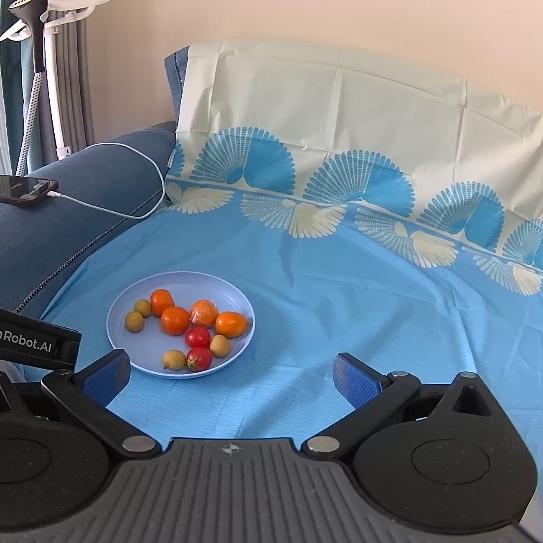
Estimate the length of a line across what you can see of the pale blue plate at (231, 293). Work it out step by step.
Real span: about 20.1 cm
Edges: (105, 325), (254, 325)
Span in pixels = 254 - 105 = 149 px
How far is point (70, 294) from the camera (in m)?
0.471
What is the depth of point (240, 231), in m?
0.645
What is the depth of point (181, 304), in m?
0.458
